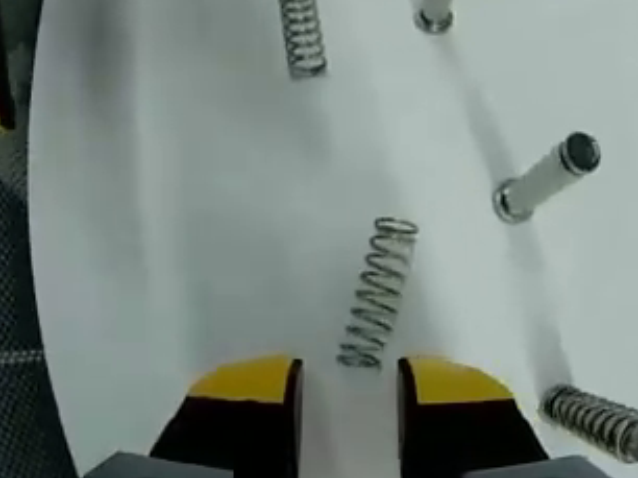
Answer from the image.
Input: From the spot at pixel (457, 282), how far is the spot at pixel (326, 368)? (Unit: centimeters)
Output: 5.5 cm.
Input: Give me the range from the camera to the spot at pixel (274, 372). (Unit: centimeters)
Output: 10.5 cm.
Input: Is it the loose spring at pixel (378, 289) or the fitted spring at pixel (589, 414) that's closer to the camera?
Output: The fitted spring.
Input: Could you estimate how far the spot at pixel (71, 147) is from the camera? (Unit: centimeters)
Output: 17.4 cm.
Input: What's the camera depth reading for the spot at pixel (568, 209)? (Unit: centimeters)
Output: 15.3 cm.
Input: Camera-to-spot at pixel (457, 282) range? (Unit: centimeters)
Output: 15.3 cm.
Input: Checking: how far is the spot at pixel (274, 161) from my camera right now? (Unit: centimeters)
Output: 16.5 cm.
